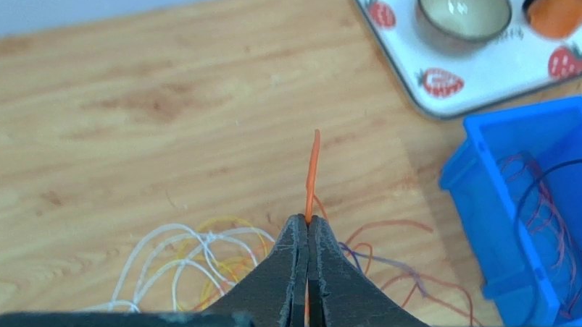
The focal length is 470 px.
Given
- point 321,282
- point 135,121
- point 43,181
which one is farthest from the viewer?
point 135,121

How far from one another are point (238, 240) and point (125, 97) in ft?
0.758

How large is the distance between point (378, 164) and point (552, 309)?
0.819 ft

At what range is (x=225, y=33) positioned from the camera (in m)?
0.644

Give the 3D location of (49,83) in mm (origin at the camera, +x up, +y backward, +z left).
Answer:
(98, -588, 296)

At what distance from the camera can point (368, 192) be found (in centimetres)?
56.4

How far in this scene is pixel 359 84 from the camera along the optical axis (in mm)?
629

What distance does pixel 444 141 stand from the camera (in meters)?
0.603

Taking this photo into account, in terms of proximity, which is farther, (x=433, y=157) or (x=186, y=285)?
(x=433, y=157)

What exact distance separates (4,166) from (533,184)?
2.066ft

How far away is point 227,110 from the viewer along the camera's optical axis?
59.4 cm

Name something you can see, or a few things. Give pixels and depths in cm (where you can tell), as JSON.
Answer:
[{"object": "bowl", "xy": [462, 1], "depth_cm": 65.3}, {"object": "orange cable", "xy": [313, 172]}]

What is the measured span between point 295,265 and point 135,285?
1.442 ft

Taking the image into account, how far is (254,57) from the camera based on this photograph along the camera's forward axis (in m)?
0.631

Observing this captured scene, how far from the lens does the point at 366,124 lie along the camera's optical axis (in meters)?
0.604

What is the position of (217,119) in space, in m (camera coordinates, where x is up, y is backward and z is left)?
(0.054, -0.588, 0.090)

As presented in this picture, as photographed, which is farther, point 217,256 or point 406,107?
point 406,107

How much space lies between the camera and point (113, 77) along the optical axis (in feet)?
1.969
